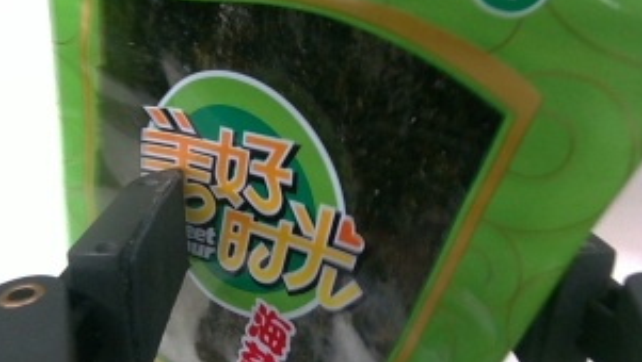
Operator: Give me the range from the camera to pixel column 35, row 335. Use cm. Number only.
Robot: 5.7
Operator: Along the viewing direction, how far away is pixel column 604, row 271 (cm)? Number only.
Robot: 7.3
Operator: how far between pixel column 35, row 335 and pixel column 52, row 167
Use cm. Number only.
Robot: 14.1
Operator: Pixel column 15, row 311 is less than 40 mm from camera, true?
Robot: nope
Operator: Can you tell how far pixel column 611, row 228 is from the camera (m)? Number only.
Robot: 0.132
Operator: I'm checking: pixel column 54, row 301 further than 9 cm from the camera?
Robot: nope
